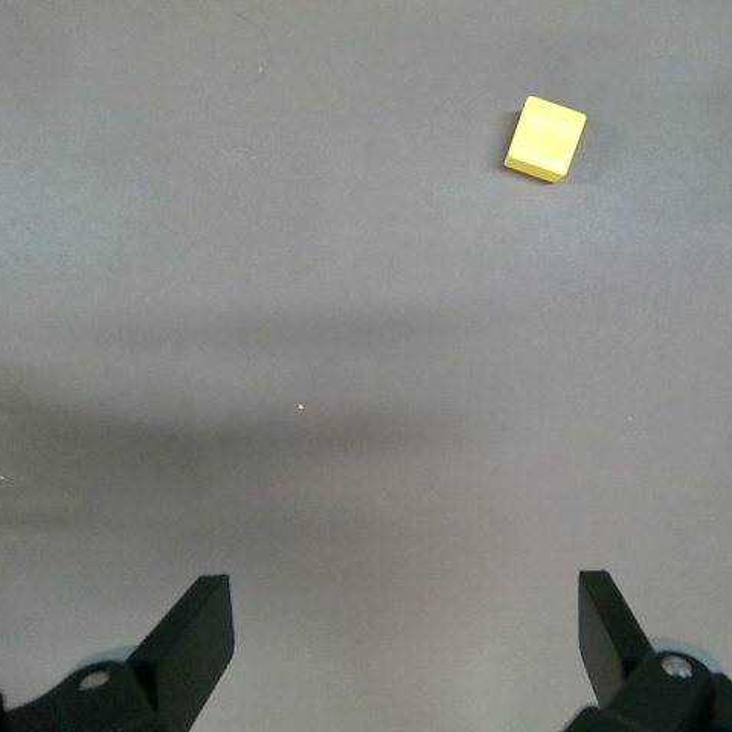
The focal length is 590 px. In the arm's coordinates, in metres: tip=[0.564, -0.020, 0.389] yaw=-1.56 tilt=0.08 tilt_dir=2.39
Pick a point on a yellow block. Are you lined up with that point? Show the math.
Yellow block: at (551, 128)
Spot straight below the gripper: (450, 361)
Gap right in the image ≈ 0.082 m
Gap up in the image ≈ 0.190 m
Image right, in the arm's axes = (cos(yaw), sin(yaw)) = (cos(-1.56), sin(-1.56)) = (0.011, -1.000)
Image up, in the arm's axes = (-sin(yaw), cos(yaw)) = (1.000, 0.011)
Move = gap right × image right + gap up × image up = 0.082 × (0.011, -1.000) + 0.190 × (1.000, 0.011) = (0.191, -0.080) m
Goal = tip + move = (0.564, -0.020) + (0.191, -0.080) = (0.755, -0.100) m
Distance to move = √(0.191² + (-0.080)²) = 0.207 m
Lined up (within 0.02 m)? 0.207 ≥ 0.02, so no
